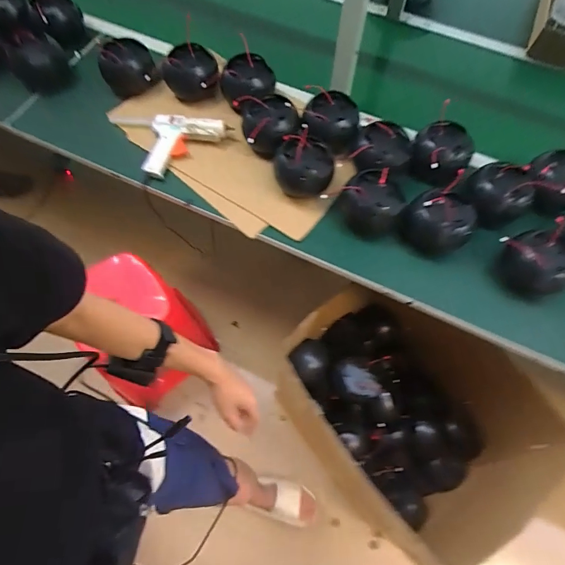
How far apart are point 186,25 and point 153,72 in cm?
45.0

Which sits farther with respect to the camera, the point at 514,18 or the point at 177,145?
the point at 514,18

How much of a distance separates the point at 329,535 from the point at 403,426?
0.410m

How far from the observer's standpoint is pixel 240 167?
33.75 inches

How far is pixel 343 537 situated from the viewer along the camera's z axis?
1.171 meters

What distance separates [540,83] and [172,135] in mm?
1016

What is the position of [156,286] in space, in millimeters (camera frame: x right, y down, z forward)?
(-370, 12, 1133)

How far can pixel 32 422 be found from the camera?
0.520 metres

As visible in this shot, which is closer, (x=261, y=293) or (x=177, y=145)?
(x=177, y=145)

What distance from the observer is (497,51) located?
1.079 metres

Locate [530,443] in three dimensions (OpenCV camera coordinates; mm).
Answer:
(688, 445, 1070)

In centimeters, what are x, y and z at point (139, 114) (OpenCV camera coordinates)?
(-34.7, -40.6, 93.4)

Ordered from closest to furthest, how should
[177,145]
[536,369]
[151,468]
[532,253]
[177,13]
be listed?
[151,468] < [532,253] < [177,145] < [536,369] < [177,13]

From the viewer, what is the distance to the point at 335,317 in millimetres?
1113

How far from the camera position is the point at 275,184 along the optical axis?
0.831 m

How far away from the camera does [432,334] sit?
115.7 centimetres

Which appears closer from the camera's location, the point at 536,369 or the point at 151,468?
the point at 151,468

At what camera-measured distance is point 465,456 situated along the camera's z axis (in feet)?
3.749

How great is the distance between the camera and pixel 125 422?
1.809 feet

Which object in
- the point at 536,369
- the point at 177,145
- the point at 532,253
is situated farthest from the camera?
the point at 536,369

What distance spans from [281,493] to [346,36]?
48.23 inches

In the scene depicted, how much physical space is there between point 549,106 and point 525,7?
17.59 inches

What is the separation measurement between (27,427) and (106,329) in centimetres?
18.9
